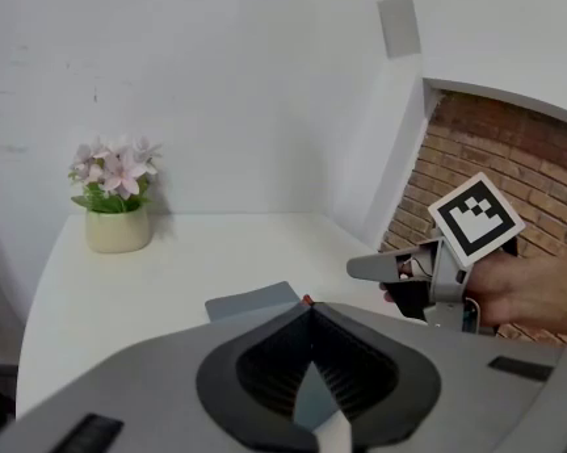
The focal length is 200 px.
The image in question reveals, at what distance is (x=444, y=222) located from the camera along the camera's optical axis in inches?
5.40

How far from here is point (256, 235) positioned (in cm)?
53.5

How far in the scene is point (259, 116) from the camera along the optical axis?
1.620 ft

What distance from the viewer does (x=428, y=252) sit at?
0.158m

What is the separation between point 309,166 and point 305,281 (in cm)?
41.8

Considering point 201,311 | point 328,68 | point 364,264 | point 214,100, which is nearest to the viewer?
point 364,264

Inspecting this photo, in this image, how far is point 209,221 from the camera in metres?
0.535

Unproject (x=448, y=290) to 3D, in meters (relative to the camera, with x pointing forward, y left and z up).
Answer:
(0.129, -0.133, -0.058)

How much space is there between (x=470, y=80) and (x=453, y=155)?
30.7cm

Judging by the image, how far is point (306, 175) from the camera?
2.248 feet

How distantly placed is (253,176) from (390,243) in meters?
0.706

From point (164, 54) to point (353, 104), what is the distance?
0.627 metres

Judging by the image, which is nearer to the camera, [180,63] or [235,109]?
[180,63]

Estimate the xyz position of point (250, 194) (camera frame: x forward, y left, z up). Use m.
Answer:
(0.609, 0.105, 0.096)

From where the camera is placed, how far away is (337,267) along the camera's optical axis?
496 mm

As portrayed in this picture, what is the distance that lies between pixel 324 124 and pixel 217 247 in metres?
0.520

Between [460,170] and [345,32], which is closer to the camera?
[345,32]

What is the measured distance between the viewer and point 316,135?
62.1 centimetres

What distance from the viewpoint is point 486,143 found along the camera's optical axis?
48.1cm

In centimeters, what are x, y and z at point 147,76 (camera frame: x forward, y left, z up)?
(31.9, 30.6, 30.6)

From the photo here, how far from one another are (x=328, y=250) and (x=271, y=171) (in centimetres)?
29.9

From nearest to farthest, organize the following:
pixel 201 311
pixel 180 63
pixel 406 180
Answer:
pixel 201 311
pixel 180 63
pixel 406 180

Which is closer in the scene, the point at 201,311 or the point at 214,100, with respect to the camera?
the point at 201,311
